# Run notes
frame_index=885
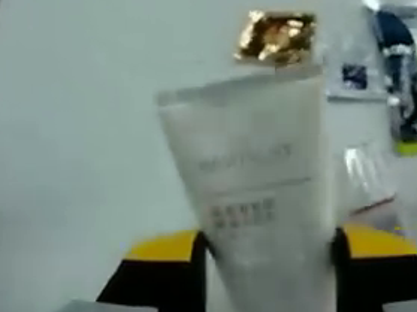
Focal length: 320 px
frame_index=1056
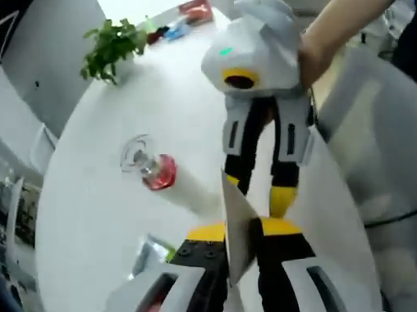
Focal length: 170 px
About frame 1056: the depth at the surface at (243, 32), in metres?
0.095
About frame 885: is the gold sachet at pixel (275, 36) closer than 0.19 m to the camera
nope
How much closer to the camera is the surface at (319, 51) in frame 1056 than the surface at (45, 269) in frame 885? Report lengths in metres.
0.114
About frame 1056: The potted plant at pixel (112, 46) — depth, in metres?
0.585
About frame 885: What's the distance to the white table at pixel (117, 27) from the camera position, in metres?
0.328
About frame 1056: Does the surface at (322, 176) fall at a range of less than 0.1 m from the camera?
nope
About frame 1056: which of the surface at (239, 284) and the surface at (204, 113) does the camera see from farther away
surface at (204, 113)
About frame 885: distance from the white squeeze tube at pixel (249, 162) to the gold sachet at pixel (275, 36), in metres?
0.201
